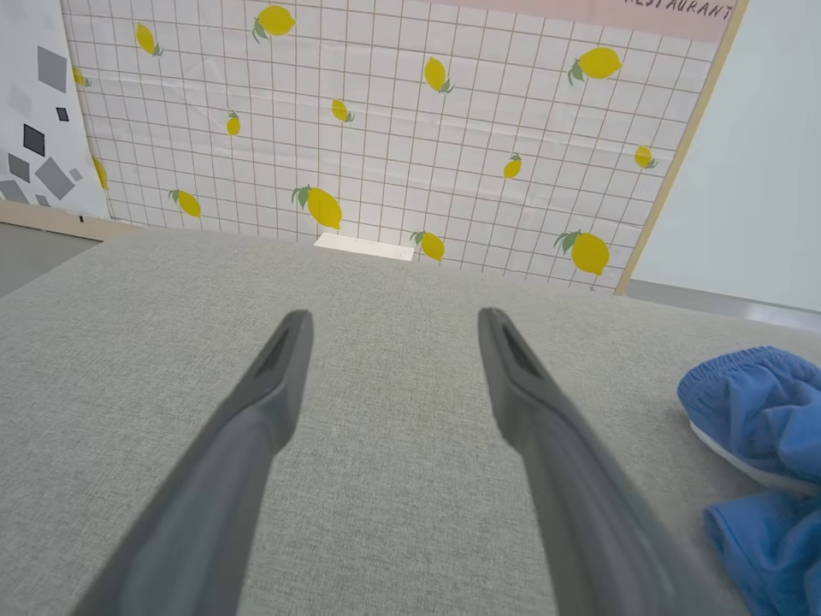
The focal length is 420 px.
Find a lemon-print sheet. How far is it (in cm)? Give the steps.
Position in the image: (453, 131)
Opposite edges: (86, 78), (671, 161)
Span in the image = sqrt((671 - 86)**2 + (161 - 78)**2) = 591 px
True span ~ 119.8 cm
Distance = focal length * true span / span in the image = 420 * 119.8 / 591 = 85.1 cm
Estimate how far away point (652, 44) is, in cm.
67.5
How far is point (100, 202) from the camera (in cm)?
104.1
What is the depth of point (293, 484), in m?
0.202
